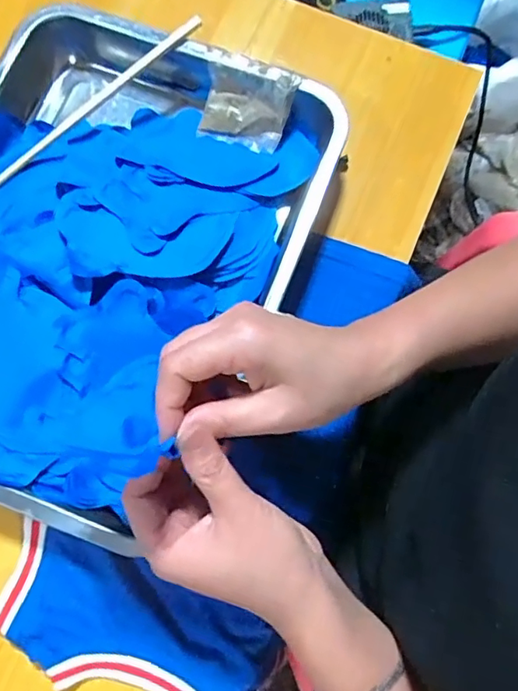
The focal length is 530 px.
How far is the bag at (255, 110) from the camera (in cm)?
40.3
